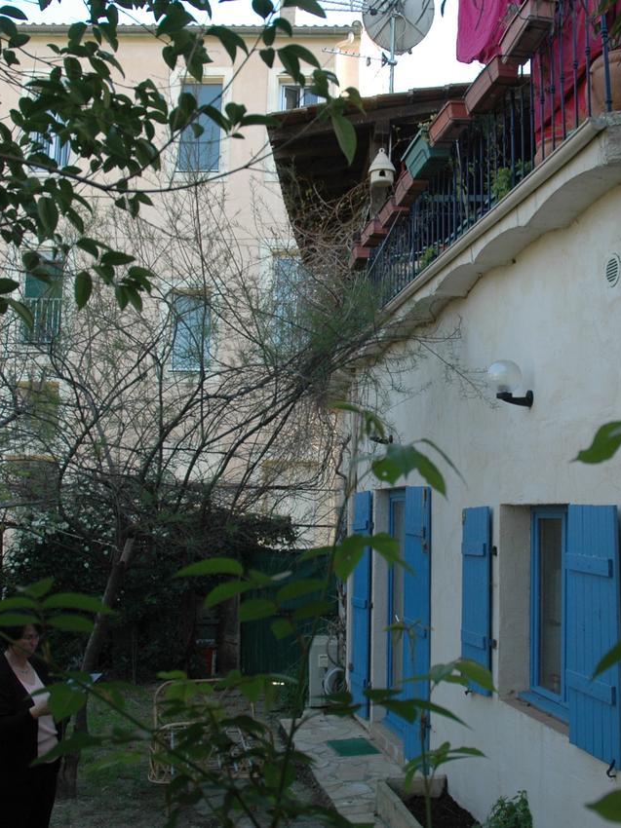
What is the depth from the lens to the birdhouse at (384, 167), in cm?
877.3
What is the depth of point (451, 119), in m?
6.715
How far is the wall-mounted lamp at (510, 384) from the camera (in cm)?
583.6
